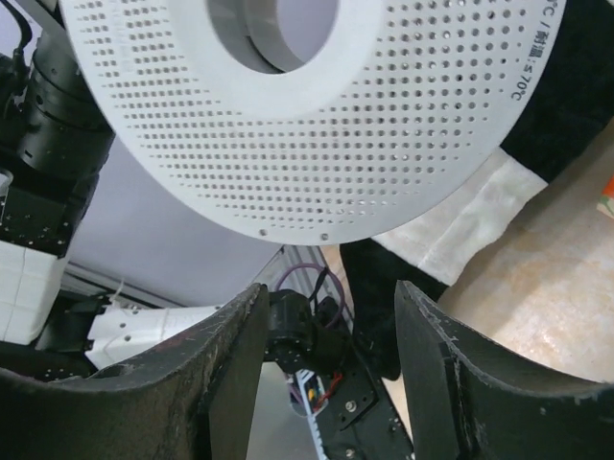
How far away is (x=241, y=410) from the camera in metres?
0.109

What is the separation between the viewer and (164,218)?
753mm

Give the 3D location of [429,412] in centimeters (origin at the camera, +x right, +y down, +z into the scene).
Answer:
(2.9, 4.3, 9.4)

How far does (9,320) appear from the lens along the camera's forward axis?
0.442m

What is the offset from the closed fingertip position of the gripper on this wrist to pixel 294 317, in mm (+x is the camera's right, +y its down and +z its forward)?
(-24, 84, 351)

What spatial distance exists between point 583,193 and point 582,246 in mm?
63

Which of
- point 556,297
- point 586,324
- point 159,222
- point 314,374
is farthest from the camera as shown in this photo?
point 159,222

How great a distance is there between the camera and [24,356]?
0.467 m

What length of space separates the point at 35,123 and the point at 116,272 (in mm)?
543

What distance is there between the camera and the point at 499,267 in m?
0.457

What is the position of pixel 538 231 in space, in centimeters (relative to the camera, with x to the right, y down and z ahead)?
(25.7, 0.2, 43.8)

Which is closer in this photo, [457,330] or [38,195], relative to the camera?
[457,330]

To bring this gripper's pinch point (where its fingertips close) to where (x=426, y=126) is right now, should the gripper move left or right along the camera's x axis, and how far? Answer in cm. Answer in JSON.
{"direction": "right", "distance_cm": 3.4}

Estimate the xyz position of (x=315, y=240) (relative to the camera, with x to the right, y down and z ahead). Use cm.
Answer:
(0.4, 0.4, 18.3)

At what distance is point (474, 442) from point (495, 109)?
0.365ft

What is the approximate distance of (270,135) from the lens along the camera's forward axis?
0.172 metres

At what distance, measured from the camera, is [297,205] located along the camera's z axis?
0.179 metres

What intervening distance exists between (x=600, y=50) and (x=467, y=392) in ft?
1.303

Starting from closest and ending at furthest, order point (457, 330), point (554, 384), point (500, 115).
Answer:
point (554, 384), point (457, 330), point (500, 115)

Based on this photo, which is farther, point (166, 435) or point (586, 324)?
point (586, 324)

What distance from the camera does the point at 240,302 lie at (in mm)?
122

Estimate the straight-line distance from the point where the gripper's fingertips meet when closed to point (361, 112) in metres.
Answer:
0.066

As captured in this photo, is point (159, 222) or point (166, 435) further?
point (159, 222)

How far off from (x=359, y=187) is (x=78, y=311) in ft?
1.504

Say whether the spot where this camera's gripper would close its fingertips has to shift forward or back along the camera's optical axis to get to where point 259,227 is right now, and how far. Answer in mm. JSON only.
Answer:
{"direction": "forward", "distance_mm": 42}

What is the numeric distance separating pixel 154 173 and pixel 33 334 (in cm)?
37.0

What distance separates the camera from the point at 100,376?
7.3 cm
